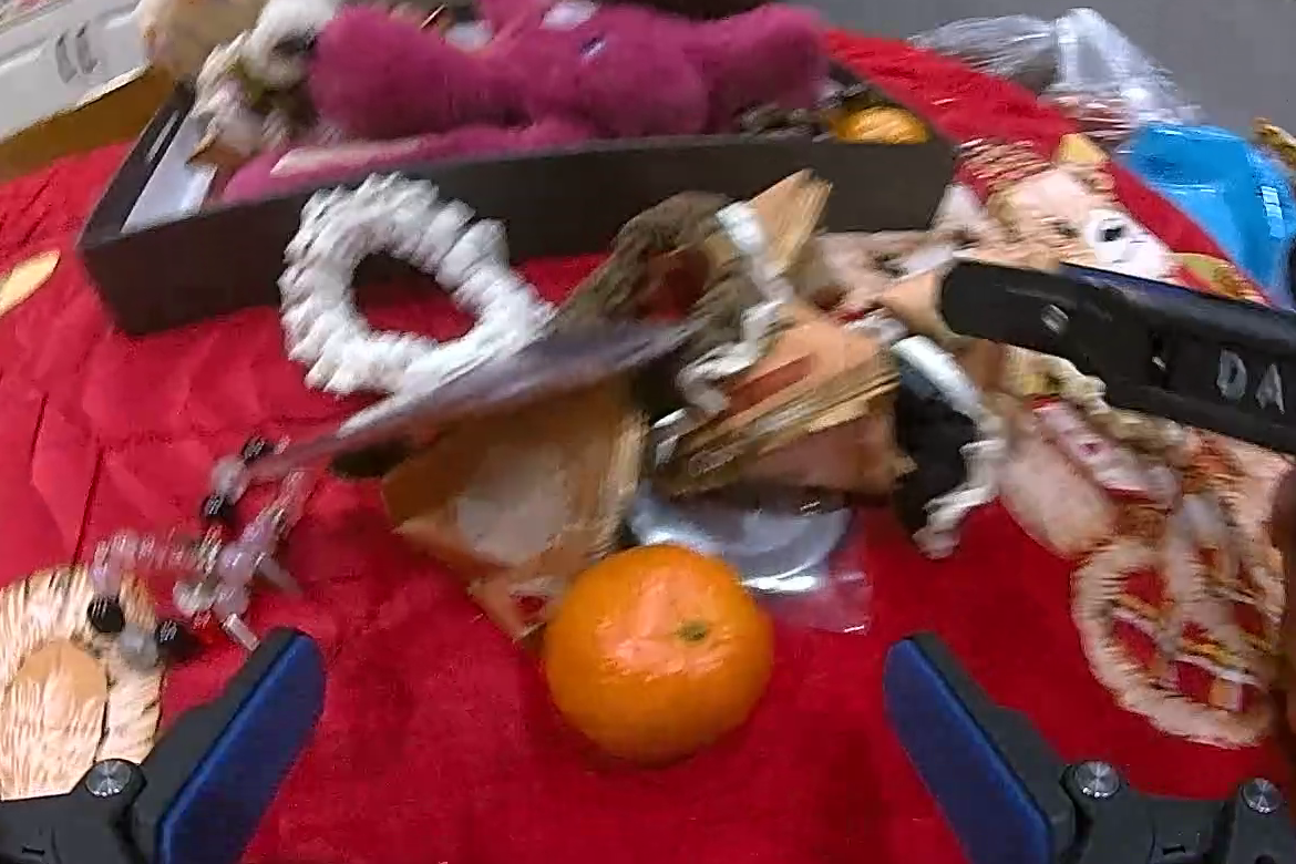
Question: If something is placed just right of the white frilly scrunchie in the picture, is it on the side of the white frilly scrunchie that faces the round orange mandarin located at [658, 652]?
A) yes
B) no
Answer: A) yes

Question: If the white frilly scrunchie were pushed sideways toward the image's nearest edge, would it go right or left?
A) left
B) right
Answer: A) left

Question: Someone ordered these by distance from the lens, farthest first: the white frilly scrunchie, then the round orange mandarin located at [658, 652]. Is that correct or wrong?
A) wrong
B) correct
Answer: B) correct

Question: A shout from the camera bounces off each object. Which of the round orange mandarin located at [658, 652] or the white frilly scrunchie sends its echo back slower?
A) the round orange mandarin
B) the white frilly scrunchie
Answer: B) the white frilly scrunchie

